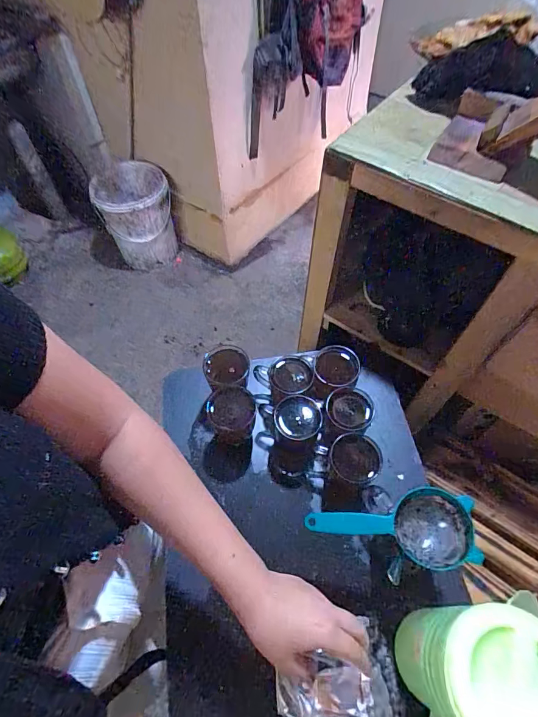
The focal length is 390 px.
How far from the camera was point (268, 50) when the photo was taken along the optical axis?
3.427ft

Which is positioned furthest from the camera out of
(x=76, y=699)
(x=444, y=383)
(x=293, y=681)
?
(x=444, y=383)

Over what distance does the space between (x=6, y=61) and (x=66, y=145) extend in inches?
11.43

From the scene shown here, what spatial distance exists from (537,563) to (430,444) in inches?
9.53

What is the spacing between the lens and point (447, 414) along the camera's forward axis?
0.747 meters

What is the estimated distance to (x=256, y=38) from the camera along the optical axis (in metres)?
1.045

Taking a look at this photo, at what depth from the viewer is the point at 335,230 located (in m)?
0.659

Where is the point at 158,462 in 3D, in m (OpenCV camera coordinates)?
(-0.104, 0.098, 0.367)

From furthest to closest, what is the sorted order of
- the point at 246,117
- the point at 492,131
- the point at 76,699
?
the point at 246,117, the point at 492,131, the point at 76,699

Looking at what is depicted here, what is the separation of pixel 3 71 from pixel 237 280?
3.624 feet

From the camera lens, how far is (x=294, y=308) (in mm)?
1672

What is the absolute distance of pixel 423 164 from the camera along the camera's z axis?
20.49 inches

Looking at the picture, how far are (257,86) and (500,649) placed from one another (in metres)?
1.397

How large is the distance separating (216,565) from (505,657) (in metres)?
0.256

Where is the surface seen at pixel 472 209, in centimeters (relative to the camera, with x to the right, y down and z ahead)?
(25.1, -18.4, 48.3)

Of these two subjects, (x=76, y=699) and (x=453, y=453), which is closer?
(x=76, y=699)

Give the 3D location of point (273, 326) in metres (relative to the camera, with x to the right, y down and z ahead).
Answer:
(0.019, -0.135, 1.649)

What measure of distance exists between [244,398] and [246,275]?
1226 mm

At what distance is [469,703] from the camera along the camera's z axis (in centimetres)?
31.6

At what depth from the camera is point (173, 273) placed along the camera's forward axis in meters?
1.723

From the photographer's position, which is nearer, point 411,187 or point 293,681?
point 293,681

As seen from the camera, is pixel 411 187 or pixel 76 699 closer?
pixel 76 699

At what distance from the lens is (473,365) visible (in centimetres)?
66.5
